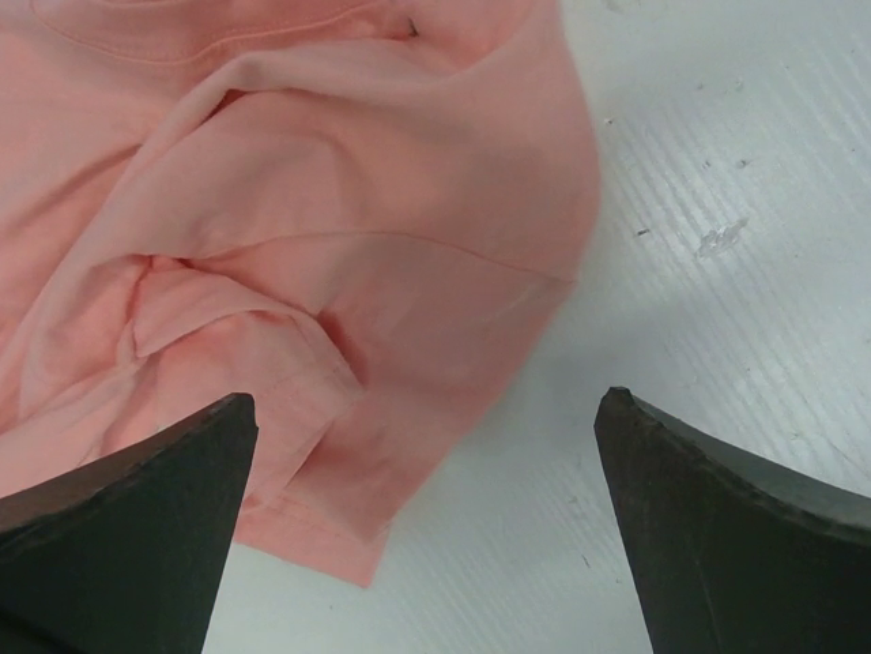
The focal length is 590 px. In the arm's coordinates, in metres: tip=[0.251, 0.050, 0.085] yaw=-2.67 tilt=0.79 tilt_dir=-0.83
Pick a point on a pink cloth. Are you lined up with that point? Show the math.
Pink cloth: pixel (203, 198)
Where the gripper would land if lowered vertically: (471, 350)
Gap right in the image ≈ -0.091 m
Gap up in the image ≈ 0.054 m
Image right, in the arm's axes = (cos(yaw), sin(yaw)) = (cos(-2.67), sin(-2.67)) = (-0.891, -0.454)
Image up, in the arm's axes = (-sin(yaw), cos(yaw)) = (0.454, -0.891)
Move = gap right · image right + gap up · image up = -0.091 · (-0.891, -0.454) + 0.054 · (0.454, -0.891) = (0.106, -0.007) m
New position = tip + move = (0.251, 0.050) + (0.106, -0.007) = (0.357, 0.043) m
Distance to move = √(0.106² + (-0.007)²) = 0.106 m
Lined up (within 0.02 m)? 0.106 ≥ 0.02, so no
